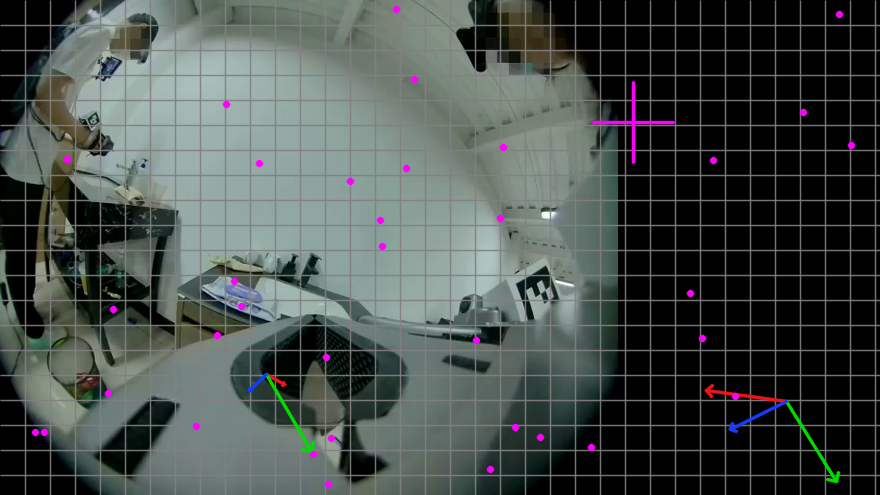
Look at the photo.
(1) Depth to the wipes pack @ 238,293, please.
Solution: 14.4 in
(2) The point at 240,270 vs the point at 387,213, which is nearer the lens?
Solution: The point at 240,270
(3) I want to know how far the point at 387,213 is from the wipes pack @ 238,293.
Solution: 35.7 in
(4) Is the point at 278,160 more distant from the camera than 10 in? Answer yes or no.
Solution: Yes
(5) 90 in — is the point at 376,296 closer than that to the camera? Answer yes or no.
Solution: Yes
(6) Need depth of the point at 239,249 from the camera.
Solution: 29.1 in
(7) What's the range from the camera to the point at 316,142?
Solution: 29.2 in
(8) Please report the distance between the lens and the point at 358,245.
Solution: 33.4 in
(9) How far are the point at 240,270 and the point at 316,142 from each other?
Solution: 31.1 in
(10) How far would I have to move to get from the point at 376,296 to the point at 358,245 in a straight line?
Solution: 15.4 in
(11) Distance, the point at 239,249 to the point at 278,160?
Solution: 20.8 in
